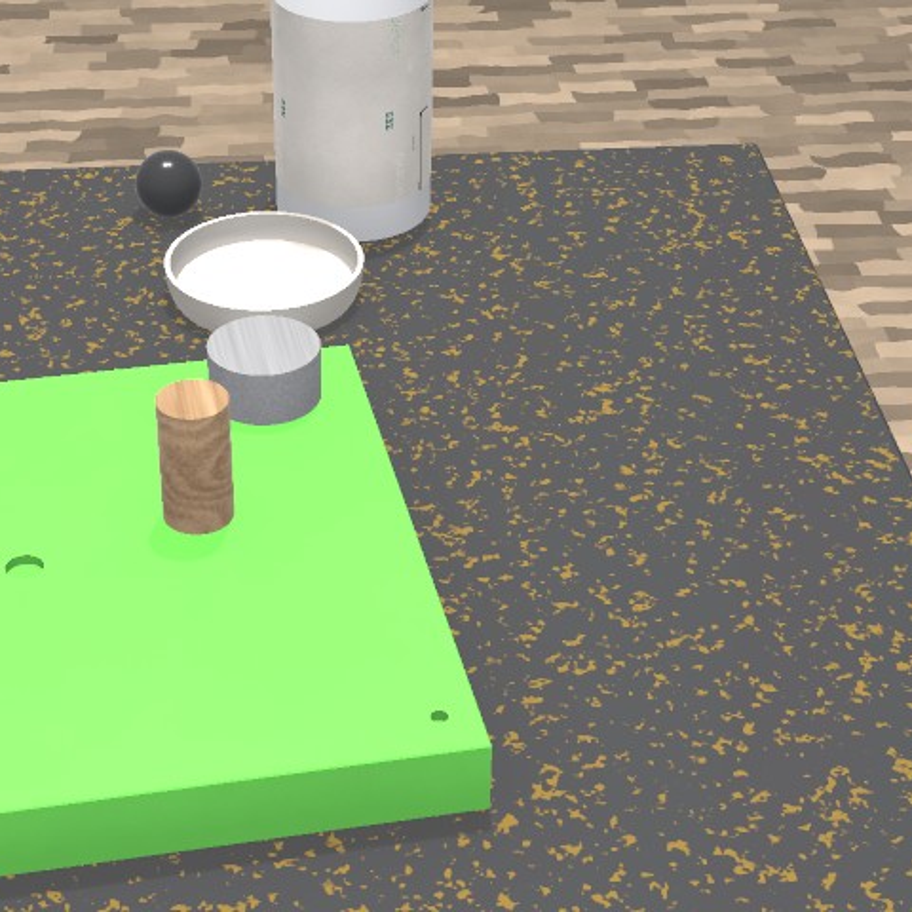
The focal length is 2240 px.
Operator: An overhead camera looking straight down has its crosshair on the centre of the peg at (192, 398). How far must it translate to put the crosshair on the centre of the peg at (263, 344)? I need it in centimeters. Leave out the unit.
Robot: 6.9
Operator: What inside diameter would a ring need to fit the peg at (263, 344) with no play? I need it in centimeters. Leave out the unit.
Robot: 3.7
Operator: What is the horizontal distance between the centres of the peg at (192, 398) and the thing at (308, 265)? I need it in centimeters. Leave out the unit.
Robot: 17.3
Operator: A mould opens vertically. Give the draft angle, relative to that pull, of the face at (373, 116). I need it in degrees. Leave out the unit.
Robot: 0
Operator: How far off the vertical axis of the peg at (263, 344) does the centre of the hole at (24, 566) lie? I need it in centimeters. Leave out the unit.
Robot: 11.6
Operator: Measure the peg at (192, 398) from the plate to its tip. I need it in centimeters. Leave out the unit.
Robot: 4.2
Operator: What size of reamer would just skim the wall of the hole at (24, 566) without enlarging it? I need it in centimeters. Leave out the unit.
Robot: 1.2
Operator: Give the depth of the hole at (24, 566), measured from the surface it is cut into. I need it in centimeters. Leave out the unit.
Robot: 0.3
